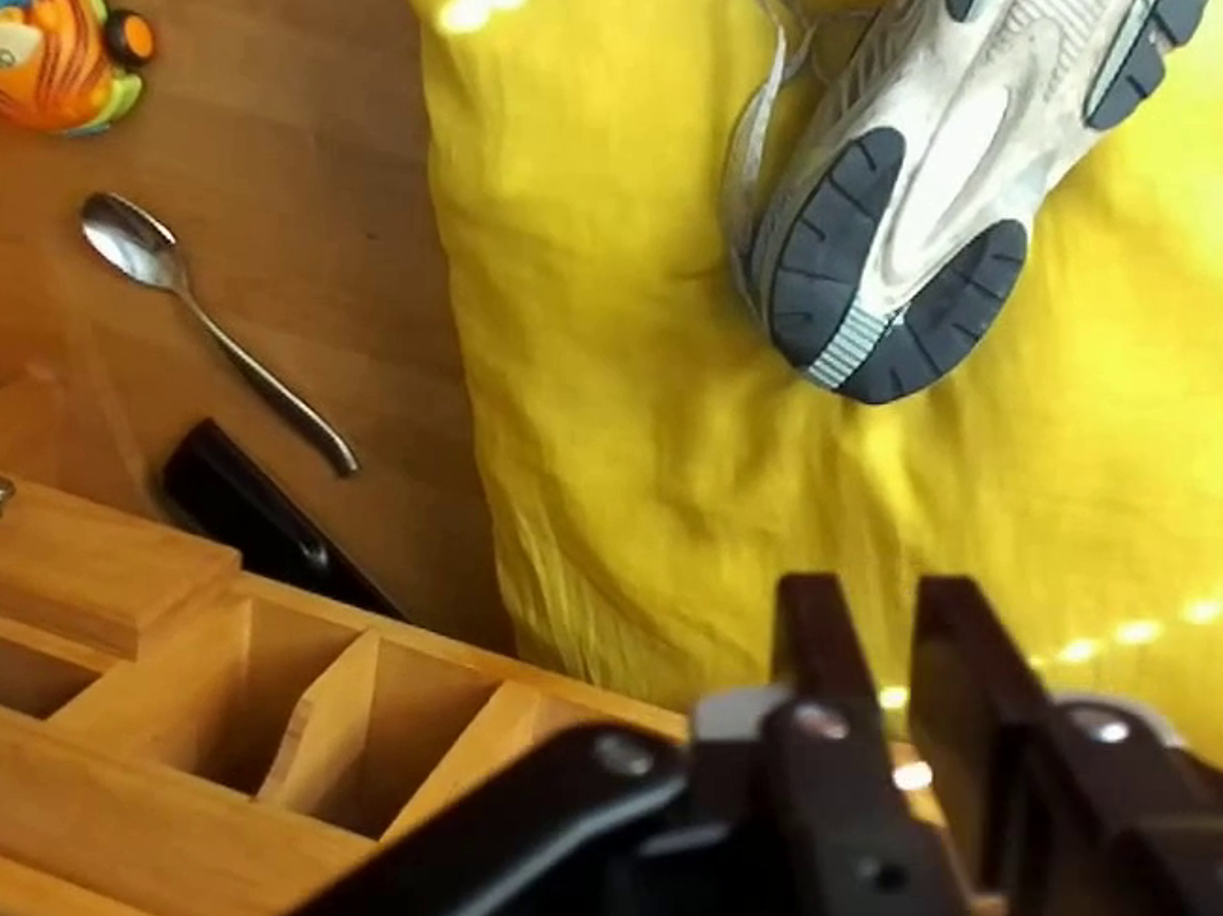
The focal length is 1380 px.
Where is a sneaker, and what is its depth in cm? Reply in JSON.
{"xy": [1032, 23], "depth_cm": 46.6}
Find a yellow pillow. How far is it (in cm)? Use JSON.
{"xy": [1124, 469], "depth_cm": 54.8}
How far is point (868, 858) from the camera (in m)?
0.099
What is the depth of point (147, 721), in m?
0.585
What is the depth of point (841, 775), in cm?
11.8
